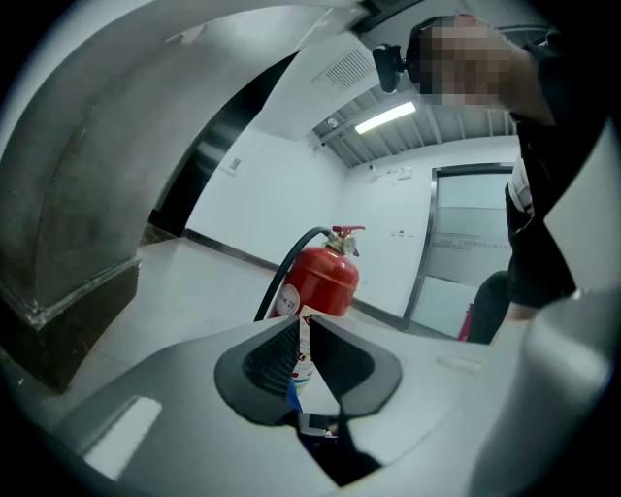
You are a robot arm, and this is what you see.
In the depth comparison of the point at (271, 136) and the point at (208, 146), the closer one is the point at (208, 146).
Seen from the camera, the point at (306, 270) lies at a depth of 22 centimetres.
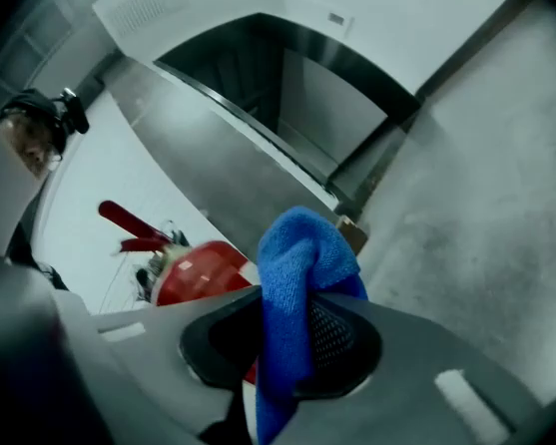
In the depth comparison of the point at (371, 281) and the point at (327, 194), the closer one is the point at (371, 281).
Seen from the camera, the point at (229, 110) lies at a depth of 87 centimetres.
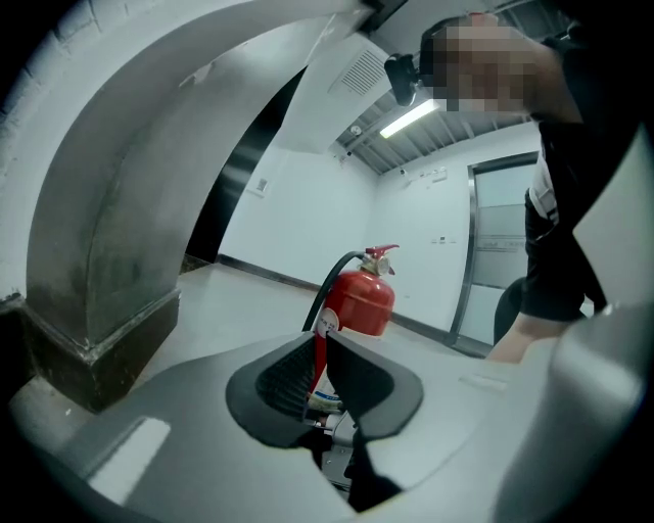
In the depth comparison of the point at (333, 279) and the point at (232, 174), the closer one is the point at (333, 279).
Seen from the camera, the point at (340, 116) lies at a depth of 181 centimetres.
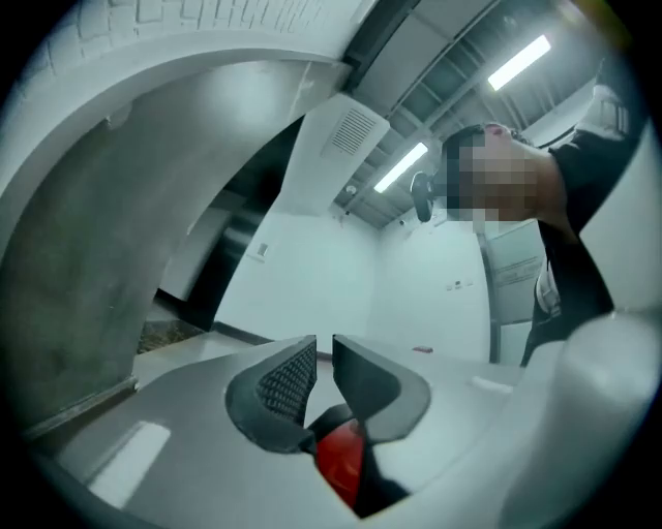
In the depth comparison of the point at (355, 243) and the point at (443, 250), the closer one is the point at (443, 250).
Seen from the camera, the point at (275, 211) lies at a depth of 275 centimetres.
